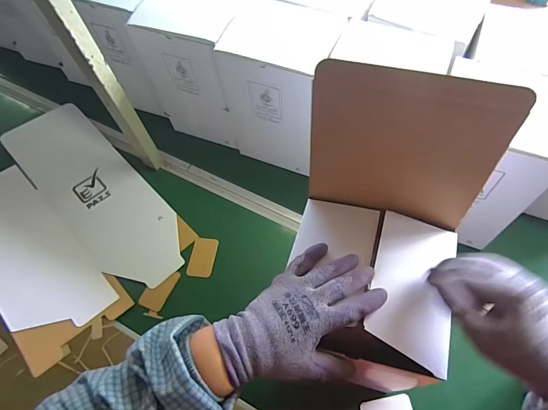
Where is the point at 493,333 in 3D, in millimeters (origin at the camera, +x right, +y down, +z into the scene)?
(184, 108, 275)

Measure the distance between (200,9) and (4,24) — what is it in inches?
27.11

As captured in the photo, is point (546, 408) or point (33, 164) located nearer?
point (546, 408)

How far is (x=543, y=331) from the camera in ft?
0.870

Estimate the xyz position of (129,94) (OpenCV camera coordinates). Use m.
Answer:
(-0.344, -0.265, 0.875)

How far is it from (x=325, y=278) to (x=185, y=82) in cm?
56.8

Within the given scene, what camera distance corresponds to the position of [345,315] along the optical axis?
339 millimetres

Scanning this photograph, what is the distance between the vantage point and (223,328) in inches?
13.09

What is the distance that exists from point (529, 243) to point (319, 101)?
618 millimetres

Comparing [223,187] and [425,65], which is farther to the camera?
[223,187]

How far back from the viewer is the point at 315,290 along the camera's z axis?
1.161 ft

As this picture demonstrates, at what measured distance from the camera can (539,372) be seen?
260mm

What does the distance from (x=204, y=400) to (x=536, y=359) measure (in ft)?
0.896

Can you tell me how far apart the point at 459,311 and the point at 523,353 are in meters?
0.056

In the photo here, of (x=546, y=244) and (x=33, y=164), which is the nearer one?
(x=546, y=244)

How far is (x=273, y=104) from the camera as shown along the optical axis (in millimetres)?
666

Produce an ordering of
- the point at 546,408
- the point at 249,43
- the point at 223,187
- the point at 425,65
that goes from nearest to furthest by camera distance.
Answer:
the point at 546,408, the point at 425,65, the point at 249,43, the point at 223,187

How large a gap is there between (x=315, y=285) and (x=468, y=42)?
539 millimetres

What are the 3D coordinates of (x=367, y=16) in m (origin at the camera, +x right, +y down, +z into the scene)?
(0.176, -0.354, 0.647)

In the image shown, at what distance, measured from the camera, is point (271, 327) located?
0.329 m

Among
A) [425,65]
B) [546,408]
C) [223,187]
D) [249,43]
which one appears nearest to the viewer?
[546,408]

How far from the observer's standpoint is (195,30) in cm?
64.0

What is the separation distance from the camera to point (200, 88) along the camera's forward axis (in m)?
0.747
